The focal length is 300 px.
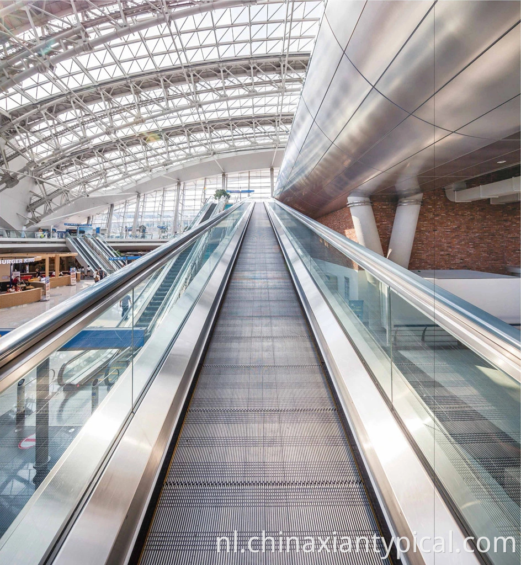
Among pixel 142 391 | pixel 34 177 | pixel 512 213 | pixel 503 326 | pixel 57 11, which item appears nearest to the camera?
pixel 503 326

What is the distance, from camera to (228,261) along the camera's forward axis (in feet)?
18.1

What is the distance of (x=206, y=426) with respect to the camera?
6.22 feet

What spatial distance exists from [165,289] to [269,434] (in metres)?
1.40

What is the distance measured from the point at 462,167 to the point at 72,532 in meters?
7.77

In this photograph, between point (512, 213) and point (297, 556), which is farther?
point (512, 213)

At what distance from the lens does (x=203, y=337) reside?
2824 millimetres

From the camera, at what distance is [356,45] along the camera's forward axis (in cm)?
424

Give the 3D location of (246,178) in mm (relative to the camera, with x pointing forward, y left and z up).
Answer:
(41500, 1874, 14420)

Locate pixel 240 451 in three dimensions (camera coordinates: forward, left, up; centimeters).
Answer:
(173, 12, -97)

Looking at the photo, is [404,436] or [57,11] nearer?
[404,436]

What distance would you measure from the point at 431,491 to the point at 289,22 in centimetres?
2391

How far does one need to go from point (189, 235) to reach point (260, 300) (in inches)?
58.5

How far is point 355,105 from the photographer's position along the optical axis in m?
5.35

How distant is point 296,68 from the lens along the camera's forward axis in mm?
22438

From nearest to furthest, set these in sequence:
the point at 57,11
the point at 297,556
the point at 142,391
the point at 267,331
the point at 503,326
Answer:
the point at 503,326 < the point at 297,556 < the point at 142,391 < the point at 267,331 < the point at 57,11

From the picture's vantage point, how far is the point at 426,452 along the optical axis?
1330 millimetres

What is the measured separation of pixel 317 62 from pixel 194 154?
107 ft

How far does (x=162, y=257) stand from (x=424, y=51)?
153 inches

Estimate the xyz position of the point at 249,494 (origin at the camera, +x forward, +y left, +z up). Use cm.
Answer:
(148, 5, -105)

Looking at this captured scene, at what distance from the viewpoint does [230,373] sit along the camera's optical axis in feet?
8.01

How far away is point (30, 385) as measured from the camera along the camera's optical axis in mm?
993

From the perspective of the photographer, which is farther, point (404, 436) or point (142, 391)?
point (142, 391)
